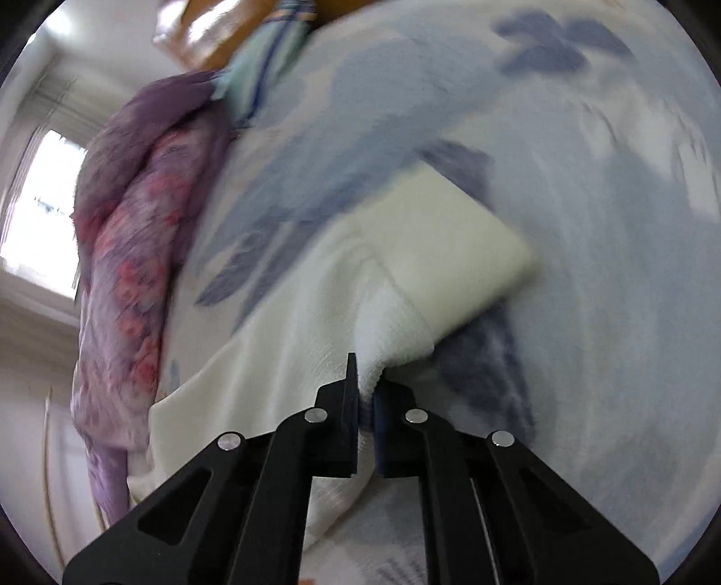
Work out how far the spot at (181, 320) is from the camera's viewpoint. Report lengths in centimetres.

Looks like 33.7 centimetres.

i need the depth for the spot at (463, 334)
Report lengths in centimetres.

That's 12.1 centimetres.

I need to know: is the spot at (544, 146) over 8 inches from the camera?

No.

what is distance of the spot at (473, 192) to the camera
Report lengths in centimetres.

Approximately 13.6 centimetres.

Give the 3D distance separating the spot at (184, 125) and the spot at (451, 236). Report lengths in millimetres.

It's about 577 millimetres.

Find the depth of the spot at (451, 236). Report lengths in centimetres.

12.5 centimetres, roughly.

